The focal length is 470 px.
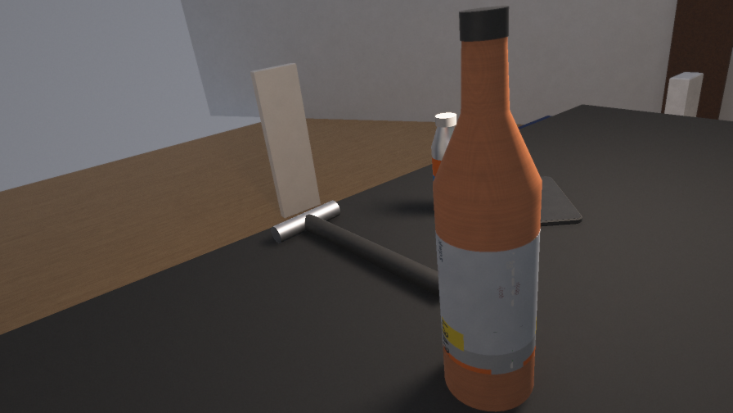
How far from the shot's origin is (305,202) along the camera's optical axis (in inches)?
112.59

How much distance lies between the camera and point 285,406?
0.408 m

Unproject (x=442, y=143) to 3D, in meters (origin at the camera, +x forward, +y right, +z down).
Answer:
(0.662, 0.109, -0.089)

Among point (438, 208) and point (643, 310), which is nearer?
point (438, 208)

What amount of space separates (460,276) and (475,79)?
0.136 meters

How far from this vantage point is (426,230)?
0.669 m

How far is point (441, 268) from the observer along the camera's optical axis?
35.4 centimetres

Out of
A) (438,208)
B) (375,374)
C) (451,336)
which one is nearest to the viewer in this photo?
(438,208)

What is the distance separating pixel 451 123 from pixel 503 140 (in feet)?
1.191

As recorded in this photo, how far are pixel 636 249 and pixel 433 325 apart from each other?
278 mm

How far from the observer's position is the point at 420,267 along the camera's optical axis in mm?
537

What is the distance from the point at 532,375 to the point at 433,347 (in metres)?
0.099

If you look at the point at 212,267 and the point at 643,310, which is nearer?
the point at 643,310

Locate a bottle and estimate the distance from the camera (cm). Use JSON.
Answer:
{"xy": [487, 229], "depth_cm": 31.0}

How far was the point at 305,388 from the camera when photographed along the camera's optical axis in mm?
424

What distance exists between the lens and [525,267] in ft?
1.074

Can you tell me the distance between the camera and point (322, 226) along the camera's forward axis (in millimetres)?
668

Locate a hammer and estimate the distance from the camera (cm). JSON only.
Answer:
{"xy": [356, 245], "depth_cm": 61.2}

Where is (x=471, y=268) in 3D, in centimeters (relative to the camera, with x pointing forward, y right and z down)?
(32.7, 7.4, 4.3)
